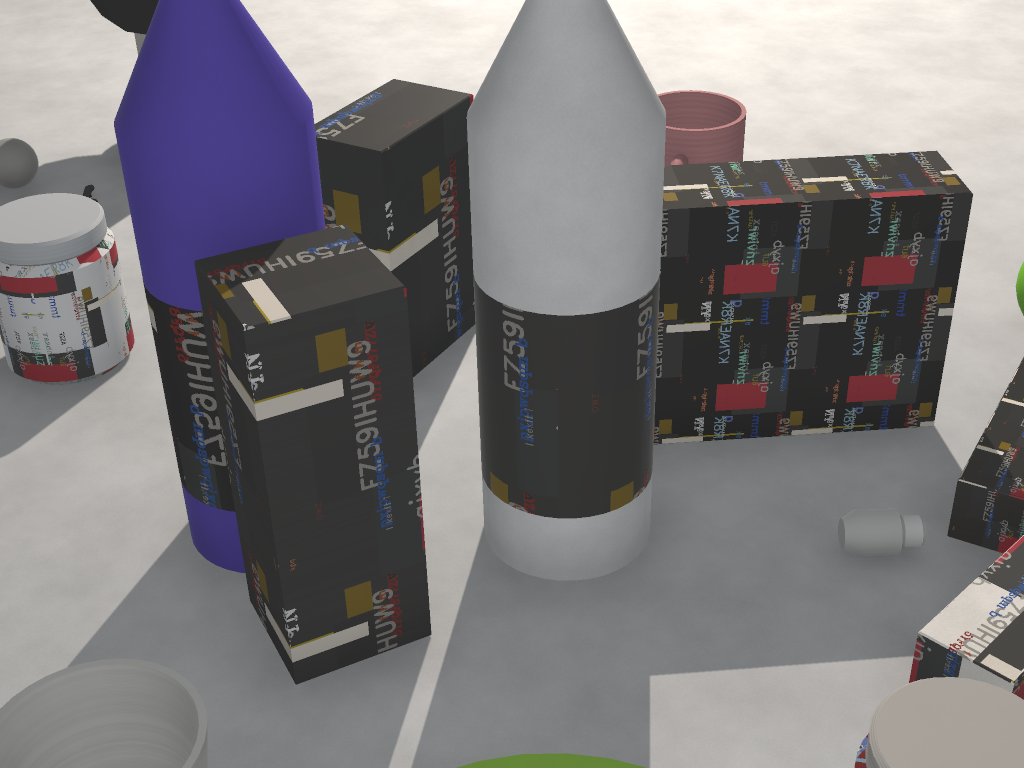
Quick one: depth of the box at (806, 294)? (in m)
Answer: The box at (806, 294) is at a depth of 0.759 meters.
Depth ordering question: the ball at (17, 163) in front of the jar at (61, 290) relative to the camera?
Answer: no
From this vantage point, how far off is the spot at (24, 234)? (in m)
Answer: In camera coordinates, the spot at (24, 234) has a depth of 0.830 meters.
